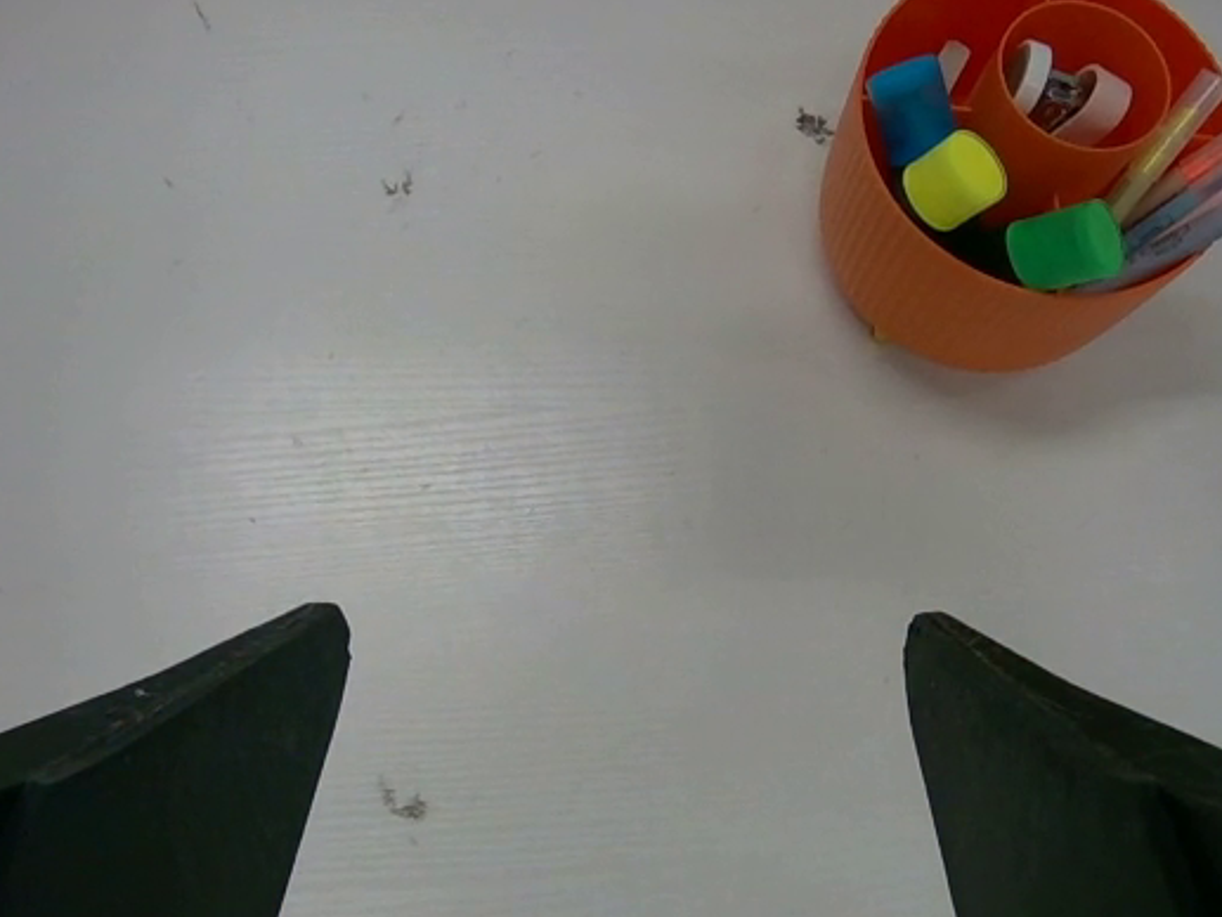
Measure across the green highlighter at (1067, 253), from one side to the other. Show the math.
Physical size ≈ 2.5 cm
Edge pixels: (1056, 212), (1076, 285)
Size in the image = sqrt((1076 - 1056)^2 + (285 - 212)^2) = 76 px
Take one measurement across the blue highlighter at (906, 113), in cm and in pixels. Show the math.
Physical size ≈ 2.5 cm
Edge pixels: (879, 122), (949, 100)
Size in the image = sqrt((949 - 879)^2 + (122 - 100)^2) = 73 px
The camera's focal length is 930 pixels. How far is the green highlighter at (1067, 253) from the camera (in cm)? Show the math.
Depth = focal length * physical size / size in the image = 930 * 2.5 / 76 = 30.6 cm
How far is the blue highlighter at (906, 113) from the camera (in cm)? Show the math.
Depth = focal length * physical size / size in the image = 930 * 2.5 / 73 = 31.8 cm
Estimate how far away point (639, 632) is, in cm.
37.9
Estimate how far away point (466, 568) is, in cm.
38.1
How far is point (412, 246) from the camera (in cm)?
41.5
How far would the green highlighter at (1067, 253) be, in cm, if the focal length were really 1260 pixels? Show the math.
Depth = focal length * physical size / size in the image = 1260 * 2.5 / 76 = 41.4 cm
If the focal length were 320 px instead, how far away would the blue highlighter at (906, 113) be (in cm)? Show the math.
Depth = focal length * physical size / size in the image = 320 * 2.5 / 73 = 11.0 cm
